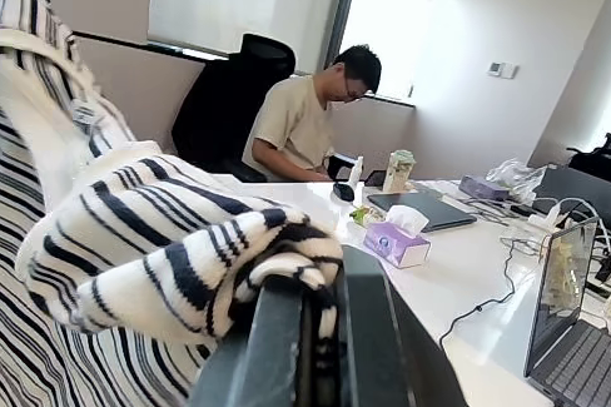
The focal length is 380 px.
Jaw opening for the tissue pack @ (387, 241)?
0.081 m
Need the tissue pack @ (387, 241)'s length.
Looks like 0.157 m.
